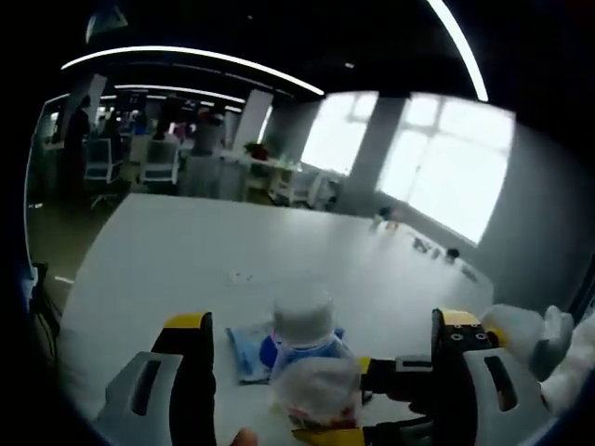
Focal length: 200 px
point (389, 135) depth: 272.2 centimeters
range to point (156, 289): 31.0 centimeters
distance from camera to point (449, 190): 201.3 centimeters
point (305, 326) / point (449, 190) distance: 258.0 centimeters
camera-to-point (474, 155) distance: 169.2 centimeters
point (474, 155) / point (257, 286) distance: 259.3 centimeters
